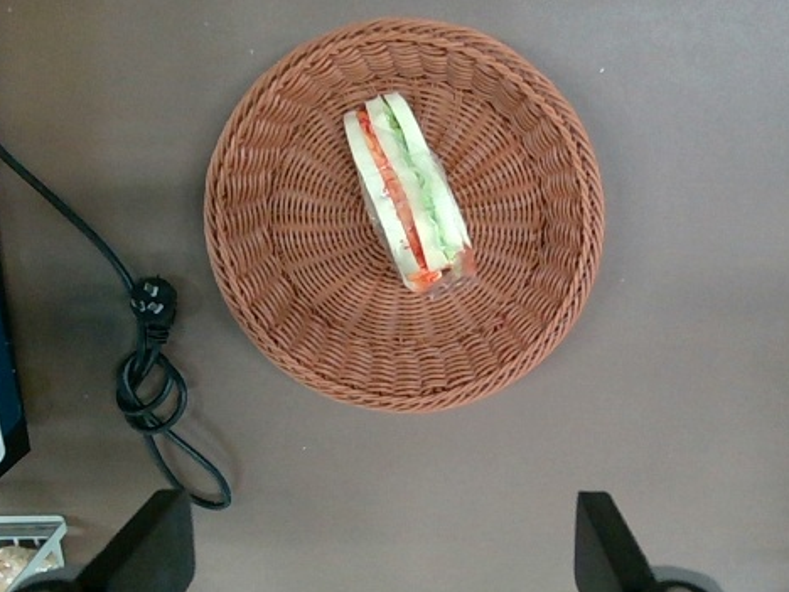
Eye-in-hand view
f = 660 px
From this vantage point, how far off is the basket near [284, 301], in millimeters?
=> 530mm.
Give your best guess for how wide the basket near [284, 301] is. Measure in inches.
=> 11.5in.
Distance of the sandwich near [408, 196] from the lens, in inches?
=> 16.9in.
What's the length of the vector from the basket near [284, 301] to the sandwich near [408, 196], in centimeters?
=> 16.1cm.
